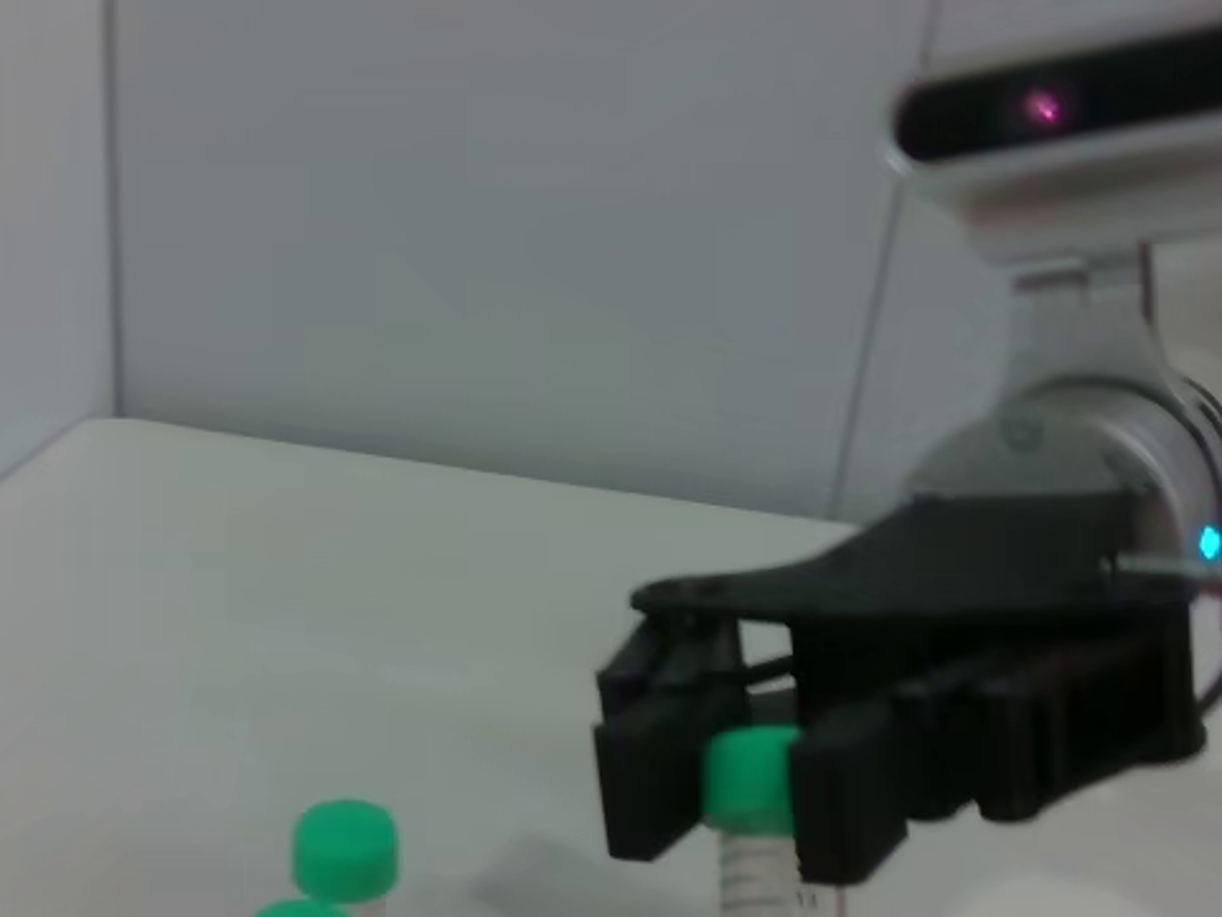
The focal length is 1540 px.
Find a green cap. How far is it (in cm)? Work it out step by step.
Location: (346, 844)
Edge pixels: (293, 852), (397, 852)
Apparent span = 397 - 293 = 104 px
Actual span ≈ 2.0 cm
Depth = focal length · actual span / apparent span = 1540 · 2.0 / 104 = 29.6 cm
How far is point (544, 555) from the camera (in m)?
0.71
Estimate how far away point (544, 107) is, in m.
0.71
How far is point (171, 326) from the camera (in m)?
0.79
